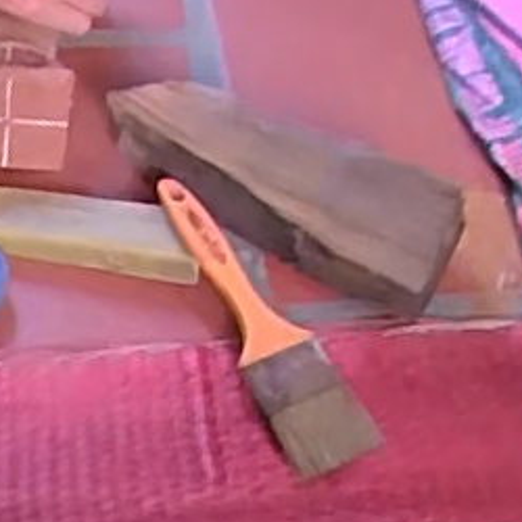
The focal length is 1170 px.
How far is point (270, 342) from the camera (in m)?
0.606
